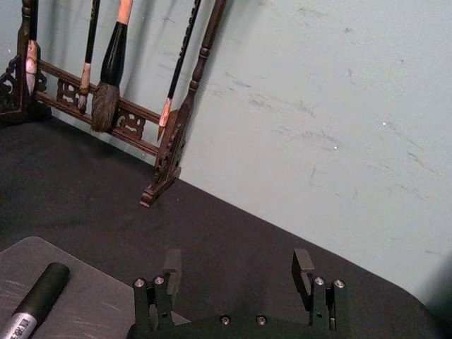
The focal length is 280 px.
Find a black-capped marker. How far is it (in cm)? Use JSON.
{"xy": [34, 303], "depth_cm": 19.8}
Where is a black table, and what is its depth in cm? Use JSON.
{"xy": [106, 198], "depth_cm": 34.9}
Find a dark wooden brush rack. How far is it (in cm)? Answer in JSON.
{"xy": [180, 135], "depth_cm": 35.9}
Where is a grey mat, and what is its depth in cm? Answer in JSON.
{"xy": [88, 297], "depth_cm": 23.3}
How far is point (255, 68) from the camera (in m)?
0.357
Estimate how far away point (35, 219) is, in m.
0.283
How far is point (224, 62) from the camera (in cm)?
36.6
